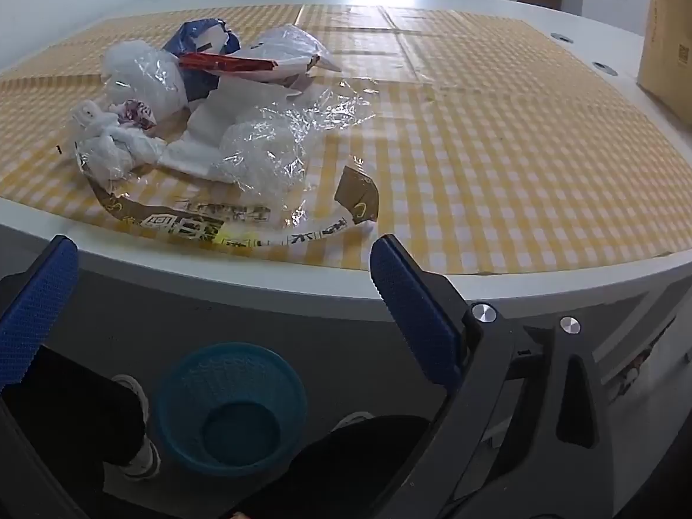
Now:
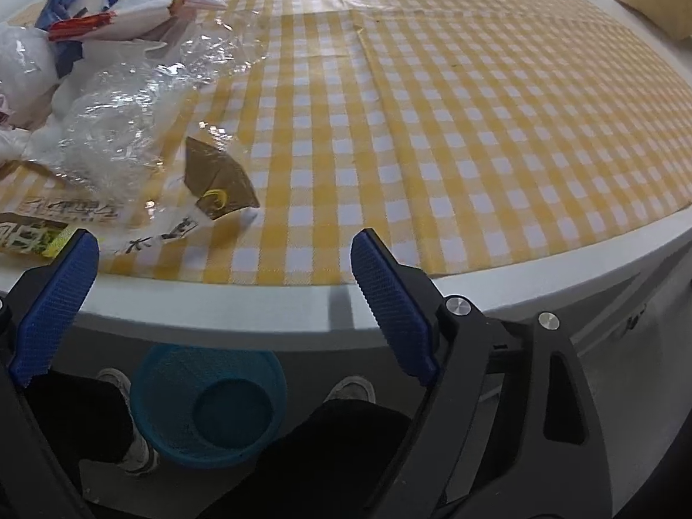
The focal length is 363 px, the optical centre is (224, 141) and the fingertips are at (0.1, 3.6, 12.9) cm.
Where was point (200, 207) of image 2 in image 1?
[352, 214]
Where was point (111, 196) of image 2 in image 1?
[273, 203]
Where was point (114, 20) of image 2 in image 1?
[274, 68]
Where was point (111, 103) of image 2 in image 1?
[272, 134]
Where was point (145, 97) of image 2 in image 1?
[297, 134]
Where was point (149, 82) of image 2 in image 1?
[299, 122]
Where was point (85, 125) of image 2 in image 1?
[251, 148]
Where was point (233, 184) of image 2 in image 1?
[371, 202]
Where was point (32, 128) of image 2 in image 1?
[167, 139]
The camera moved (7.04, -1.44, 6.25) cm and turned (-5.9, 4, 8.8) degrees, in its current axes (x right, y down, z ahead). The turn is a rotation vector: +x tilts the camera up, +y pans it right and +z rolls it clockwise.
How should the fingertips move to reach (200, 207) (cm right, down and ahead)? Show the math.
In image 1: (352, 214)
Lens distortion: too large to triangulate
Estimated depth ≈ 13.7 cm
Right of the camera = (x - centre x) × depth / focal length = (200 - 224) × 13.7 / 363 = -0.9 cm
Down from the camera = (y - centre y) × depth / focal length = (207 - 141) × 13.7 / 363 = 2.5 cm
Offset = (right, down, depth) - fingertips = (-0.9, 2.5, 13.7) - (0.1, 3.6, 12.9) = (-1.0, -1.1, 0.8) cm
If I closed now, would that point be between the fingertips? maybe
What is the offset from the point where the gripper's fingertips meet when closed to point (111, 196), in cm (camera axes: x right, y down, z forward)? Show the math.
In image 1: (273, 203)
Lens distortion: small
Without the rotation = (273, 203) rotated by (5.9, -4, -8.8) degrees = (253, 159)
Parallax in x = 253 - 111 = 142 px
Pixels from centre = 253 - 224 = 29 px
Depth = (focal length × move right - pixels from centre × move ahead) / parallax = (363 × 7.04 - 29 × 6.25) / 142 = (2555.52 - 181.25) / 142 = 2374.27 / 142 = 16.7 cm
Right of the camera ≈ -5.5 cm
Down from the camera ≈ 2.7 cm
Offset = (right, down, depth) - fingertips = (-5.5, 2.7, 16.7) - (0.1, 3.6, 12.9) = (-5.6, -0.9, 3.8) cm
If I closed now, would that point be between the fingertips? no
